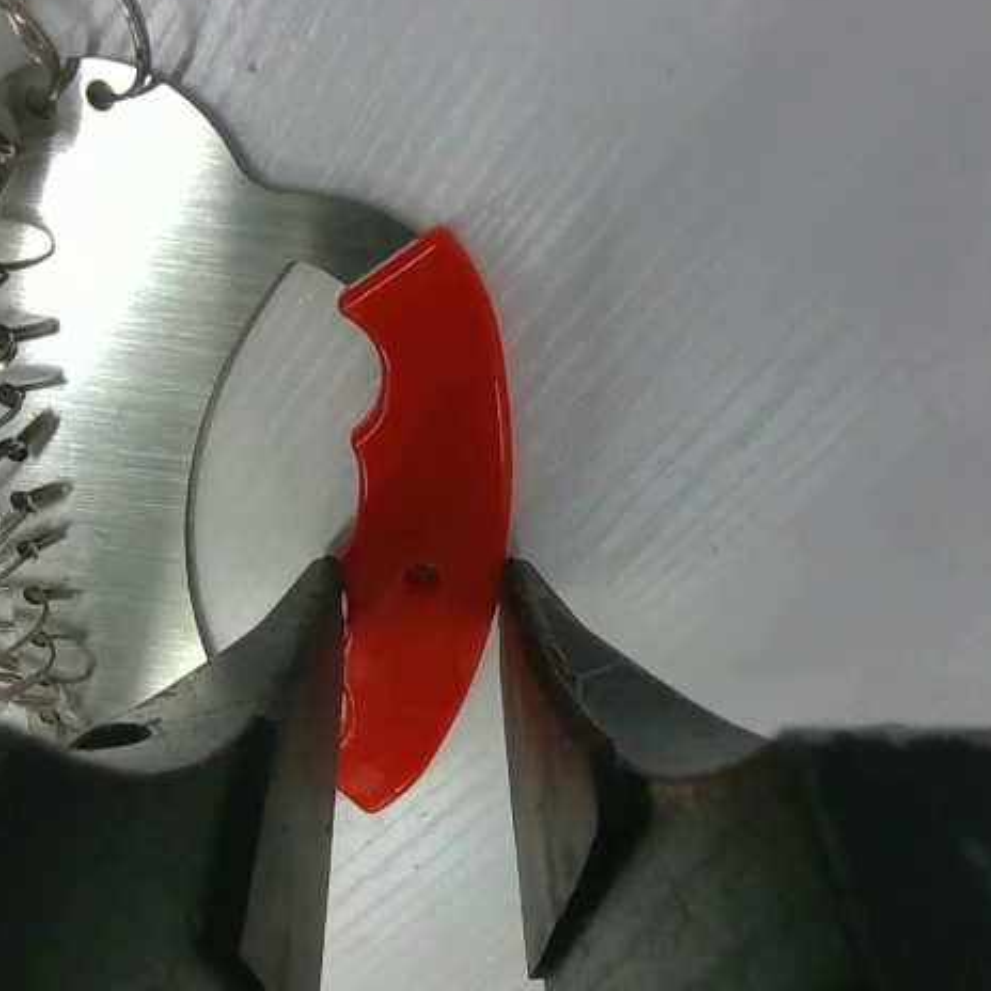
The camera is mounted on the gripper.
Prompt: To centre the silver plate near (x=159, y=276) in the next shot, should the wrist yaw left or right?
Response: Left

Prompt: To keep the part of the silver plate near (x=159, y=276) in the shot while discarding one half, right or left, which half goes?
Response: Right

